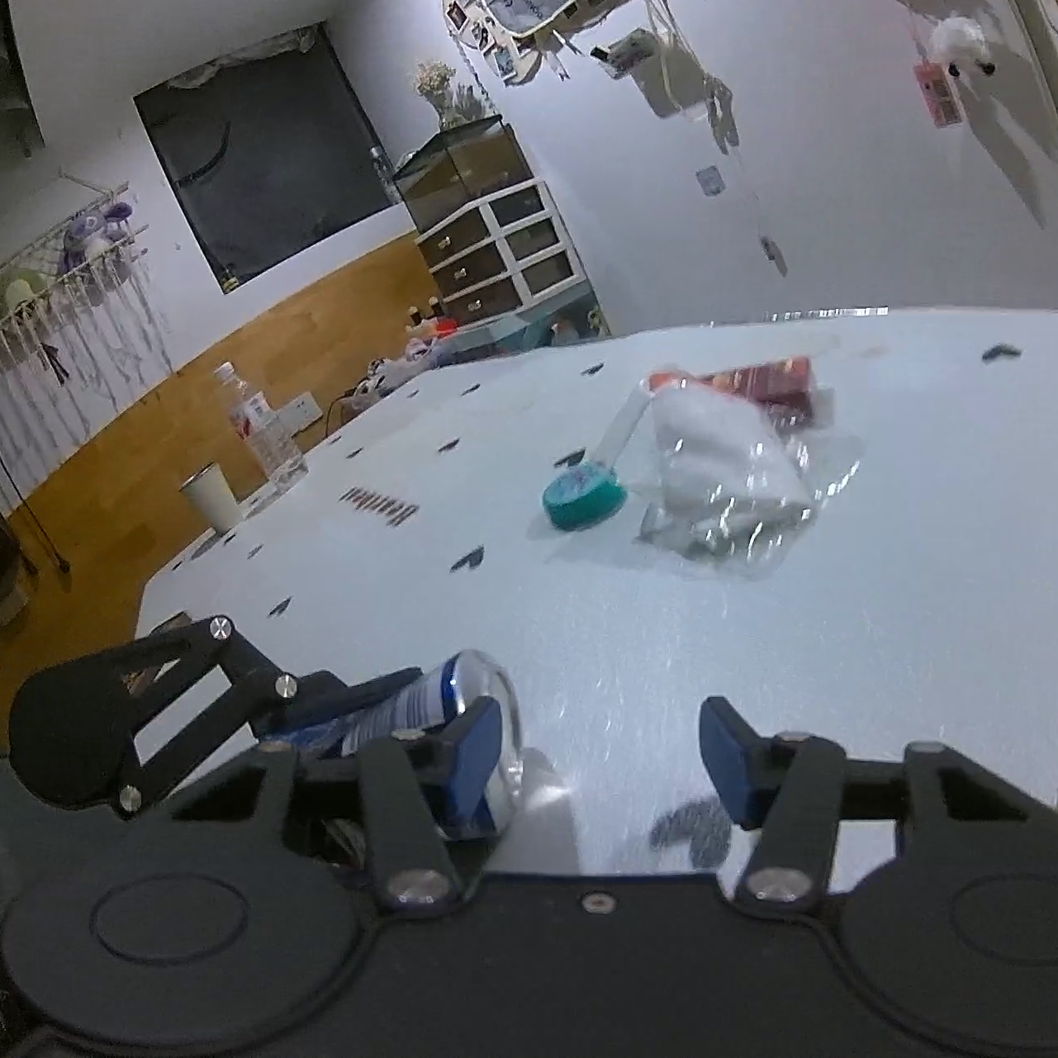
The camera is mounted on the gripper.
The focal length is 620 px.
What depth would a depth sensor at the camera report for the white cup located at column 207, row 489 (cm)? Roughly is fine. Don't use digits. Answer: eighty-two centimetres
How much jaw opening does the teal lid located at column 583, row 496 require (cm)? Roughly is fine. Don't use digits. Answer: five centimetres
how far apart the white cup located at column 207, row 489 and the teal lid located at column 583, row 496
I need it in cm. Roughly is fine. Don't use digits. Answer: seventy-eight centimetres
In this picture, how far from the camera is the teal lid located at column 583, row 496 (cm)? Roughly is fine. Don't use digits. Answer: thirty-five centimetres
